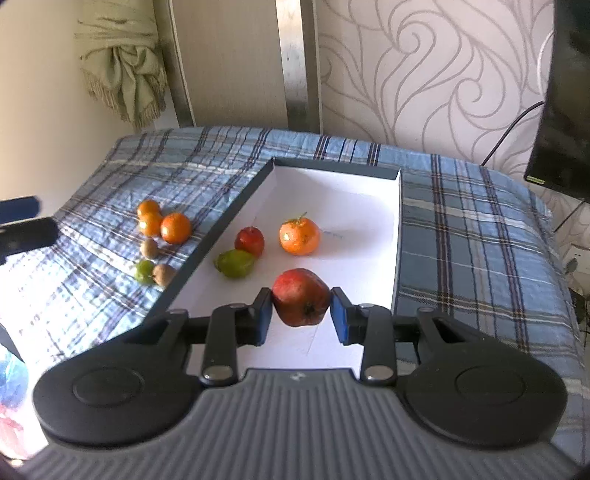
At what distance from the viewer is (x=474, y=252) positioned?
257 millimetres

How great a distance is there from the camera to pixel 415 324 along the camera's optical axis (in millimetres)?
81

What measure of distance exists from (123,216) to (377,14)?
1.864 ft

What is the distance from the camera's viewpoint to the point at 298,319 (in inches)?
5.20

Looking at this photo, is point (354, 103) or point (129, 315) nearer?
point (129, 315)

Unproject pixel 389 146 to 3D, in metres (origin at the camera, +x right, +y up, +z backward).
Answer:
(0.150, 0.134, -0.427)

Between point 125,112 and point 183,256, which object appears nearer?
point 183,256

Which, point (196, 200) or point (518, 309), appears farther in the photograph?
point (196, 200)

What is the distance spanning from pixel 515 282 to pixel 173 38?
0.797 m

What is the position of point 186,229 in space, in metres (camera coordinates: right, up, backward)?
(-0.131, -0.003, -0.302)

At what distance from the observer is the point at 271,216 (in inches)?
12.61

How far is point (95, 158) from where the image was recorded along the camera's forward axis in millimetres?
564

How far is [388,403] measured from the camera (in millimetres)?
45

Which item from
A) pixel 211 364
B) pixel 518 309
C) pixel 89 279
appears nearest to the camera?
pixel 211 364

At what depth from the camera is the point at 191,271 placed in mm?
228

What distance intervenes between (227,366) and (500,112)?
601mm

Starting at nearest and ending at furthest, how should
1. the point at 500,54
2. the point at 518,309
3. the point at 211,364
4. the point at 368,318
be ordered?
the point at 211,364 → the point at 368,318 → the point at 518,309 → the point at 500,54

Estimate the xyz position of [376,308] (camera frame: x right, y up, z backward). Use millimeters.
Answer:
(28, -29, -94)

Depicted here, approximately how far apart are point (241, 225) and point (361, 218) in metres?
0.134

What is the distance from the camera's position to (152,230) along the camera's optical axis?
307mm

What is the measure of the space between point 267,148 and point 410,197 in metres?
0.247

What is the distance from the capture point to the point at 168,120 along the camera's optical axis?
25.93 inches

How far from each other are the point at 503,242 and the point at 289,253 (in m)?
0.254
